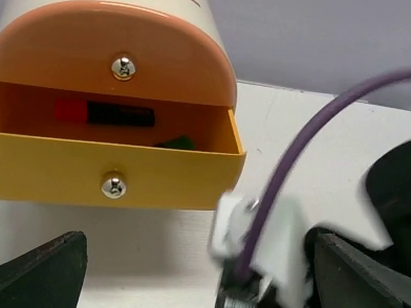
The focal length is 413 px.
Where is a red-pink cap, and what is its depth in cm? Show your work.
Location: (70, 110)
Opposite edges: (55, 110), (86, 110)
Size in pixels = 86 - 55 = 31 px
True size: about 3.1 cm
Distance from the camera = focal length * true size / size in pixels = 413 * 3.1 / 31 = 41.3 cm
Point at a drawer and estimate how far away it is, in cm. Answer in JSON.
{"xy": [44, 164], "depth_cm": 32.8}
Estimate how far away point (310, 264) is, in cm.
25.2
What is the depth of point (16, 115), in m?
0.403
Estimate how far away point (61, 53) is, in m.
0.322
